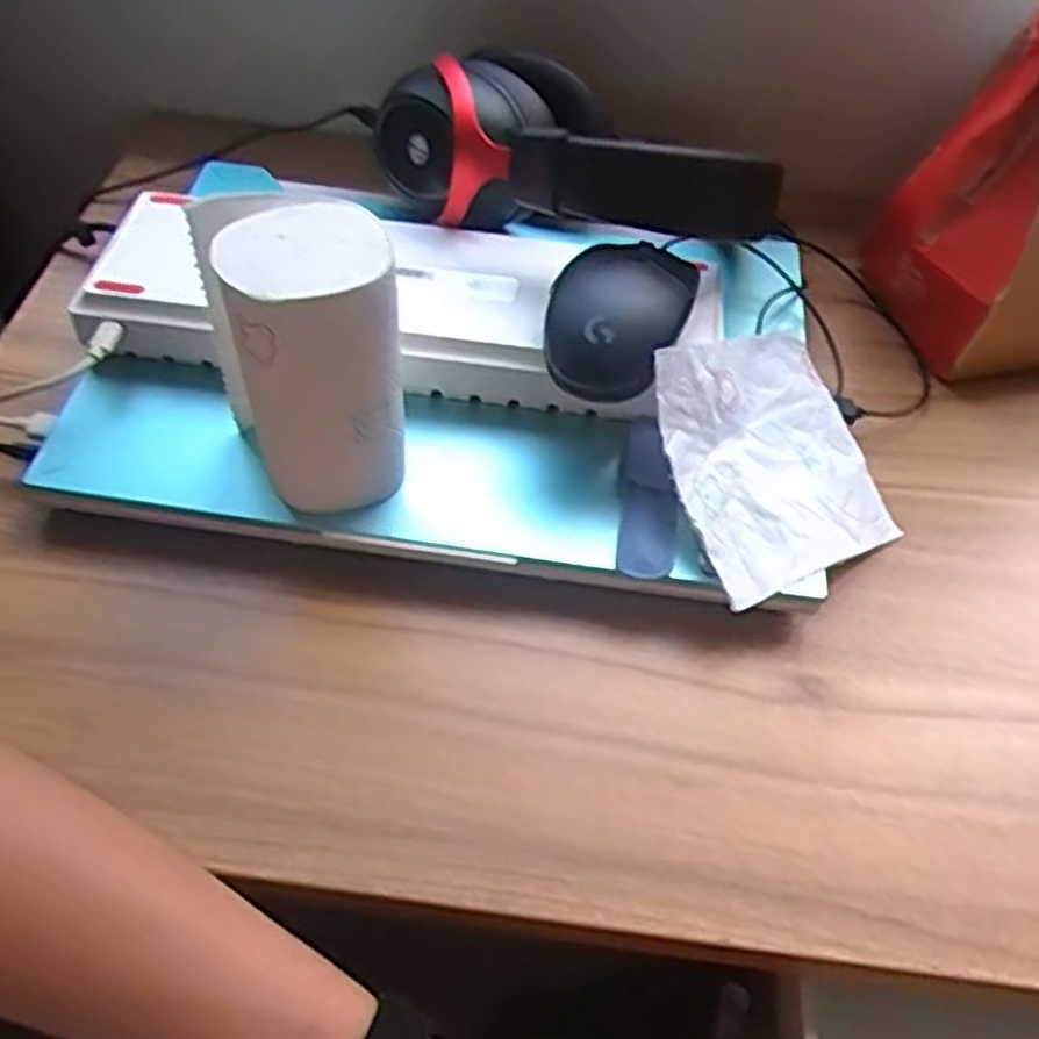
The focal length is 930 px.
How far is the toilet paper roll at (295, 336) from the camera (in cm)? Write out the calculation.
Edges: (281, 196), (351, 511)
Real span: about 13.0 cm
Span in the image = sqrt((351 - 281)^2 + (511 - 196)^2) = 323 px
Distance = focal length * real span / span in the image = 930 * 13.0 / 323 = 37.4 cm
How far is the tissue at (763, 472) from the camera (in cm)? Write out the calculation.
Edges: (686, 343), (801, 587)
Real span: about 12.3 cm
Span in the image = sqrt((801 - 686)^2 + (587 - 343)^2) = 270 px
Distance = focal length * real span / span in the image = 930 * 12.3 / 270 = 42.4 cm
